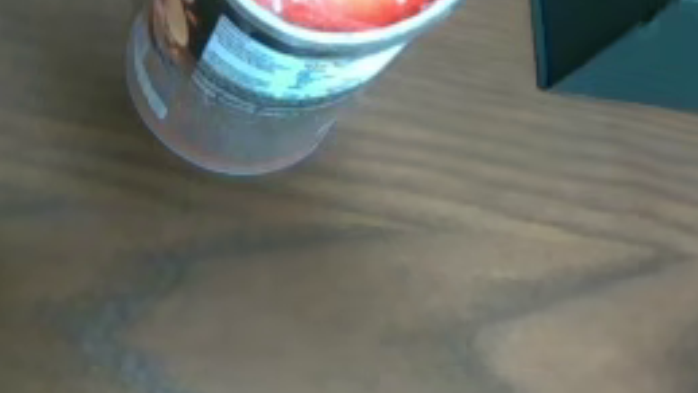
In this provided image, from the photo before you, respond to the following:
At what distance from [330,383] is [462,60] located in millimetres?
124

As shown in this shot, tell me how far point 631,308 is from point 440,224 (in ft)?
0.260

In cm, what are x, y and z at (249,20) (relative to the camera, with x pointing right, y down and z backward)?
(-2.0, -3.7, -18.2)

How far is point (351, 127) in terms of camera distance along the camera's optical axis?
0.290 meters

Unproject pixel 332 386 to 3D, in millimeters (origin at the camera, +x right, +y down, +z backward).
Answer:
(-4, 57, -266)

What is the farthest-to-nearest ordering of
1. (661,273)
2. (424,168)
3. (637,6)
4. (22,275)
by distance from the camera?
1. (661,273)
2. (424,168)
3. (637,6)
4. (22,275)

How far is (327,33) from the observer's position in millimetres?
184

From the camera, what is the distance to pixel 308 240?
0.901 feet

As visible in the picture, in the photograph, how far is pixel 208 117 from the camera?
0.768 feet

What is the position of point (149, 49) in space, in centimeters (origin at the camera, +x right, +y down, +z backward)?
(-5.4, -4.0, -23.9)

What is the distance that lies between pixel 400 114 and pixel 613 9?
7.9cm

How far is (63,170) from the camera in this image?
254mm

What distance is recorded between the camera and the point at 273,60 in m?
0.194

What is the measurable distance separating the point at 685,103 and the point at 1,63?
0.807 feet

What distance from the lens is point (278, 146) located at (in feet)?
0.834

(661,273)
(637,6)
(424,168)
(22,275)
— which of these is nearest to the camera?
(22,275)

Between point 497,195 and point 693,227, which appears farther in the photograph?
point 693,227

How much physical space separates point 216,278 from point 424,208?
0.241 ft

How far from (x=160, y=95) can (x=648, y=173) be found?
7.39 inches

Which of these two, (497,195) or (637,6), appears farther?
(497,195)

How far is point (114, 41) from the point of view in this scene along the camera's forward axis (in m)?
0.270

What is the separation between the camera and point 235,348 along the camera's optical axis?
259 mm

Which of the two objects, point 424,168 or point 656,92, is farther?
point 656,92
